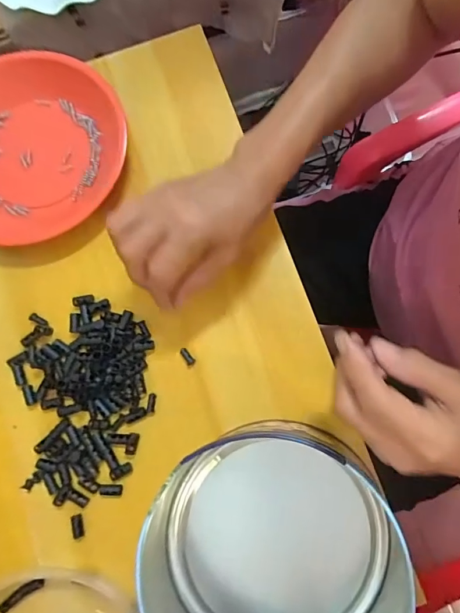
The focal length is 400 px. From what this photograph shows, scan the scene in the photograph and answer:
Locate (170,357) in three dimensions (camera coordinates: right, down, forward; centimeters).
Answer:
(-5.1, 4.7, 38.6)

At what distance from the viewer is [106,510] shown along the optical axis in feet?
1.22

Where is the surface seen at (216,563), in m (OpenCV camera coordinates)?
(-0.010, 0.300, 0.482)

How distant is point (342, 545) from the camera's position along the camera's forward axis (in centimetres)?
51.4

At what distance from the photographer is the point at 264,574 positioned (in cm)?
48.2

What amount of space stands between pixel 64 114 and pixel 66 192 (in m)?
0.09

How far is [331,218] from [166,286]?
0.843 ft

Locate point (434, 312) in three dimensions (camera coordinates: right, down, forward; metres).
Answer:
(0.165, 0.005, 0.304)

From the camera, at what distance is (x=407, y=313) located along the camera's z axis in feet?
1.18

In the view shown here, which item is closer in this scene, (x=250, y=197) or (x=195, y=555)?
(x=250, y=197)

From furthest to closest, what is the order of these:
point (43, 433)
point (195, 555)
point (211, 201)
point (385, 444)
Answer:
point (195, 555) > point (43, 433) > point (211, 201) > point (385, 444)

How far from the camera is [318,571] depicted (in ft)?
1.61

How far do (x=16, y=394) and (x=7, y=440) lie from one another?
42 millimetres

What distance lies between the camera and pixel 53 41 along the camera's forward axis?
0.54 metres

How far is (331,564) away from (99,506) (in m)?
0.31

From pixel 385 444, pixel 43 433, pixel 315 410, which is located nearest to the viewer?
pixel 385 444

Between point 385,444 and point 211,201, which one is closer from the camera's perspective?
point 385,444

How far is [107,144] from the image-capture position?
0.42 meters

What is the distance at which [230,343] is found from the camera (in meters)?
0.38

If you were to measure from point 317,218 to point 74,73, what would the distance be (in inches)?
11.61

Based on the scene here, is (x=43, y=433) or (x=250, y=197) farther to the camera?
(x=43, y=433)

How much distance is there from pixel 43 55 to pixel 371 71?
31.9 cm

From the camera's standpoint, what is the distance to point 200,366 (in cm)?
38.1
